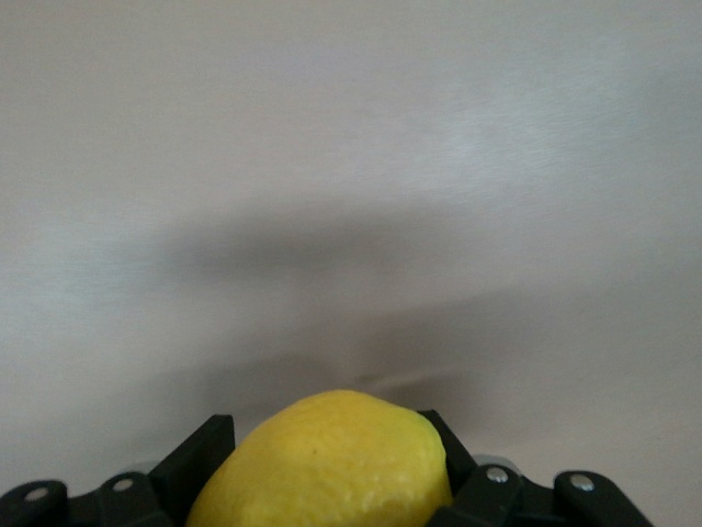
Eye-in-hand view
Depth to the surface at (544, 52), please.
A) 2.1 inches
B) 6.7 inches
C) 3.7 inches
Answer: B
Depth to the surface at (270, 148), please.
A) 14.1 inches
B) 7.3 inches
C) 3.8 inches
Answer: B
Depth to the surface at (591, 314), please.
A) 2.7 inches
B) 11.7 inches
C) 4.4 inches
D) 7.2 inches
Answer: D
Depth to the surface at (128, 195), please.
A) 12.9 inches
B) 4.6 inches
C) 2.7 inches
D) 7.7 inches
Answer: D
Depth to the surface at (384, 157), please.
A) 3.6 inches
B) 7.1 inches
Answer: B
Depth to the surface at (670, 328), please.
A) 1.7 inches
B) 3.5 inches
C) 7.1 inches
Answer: C
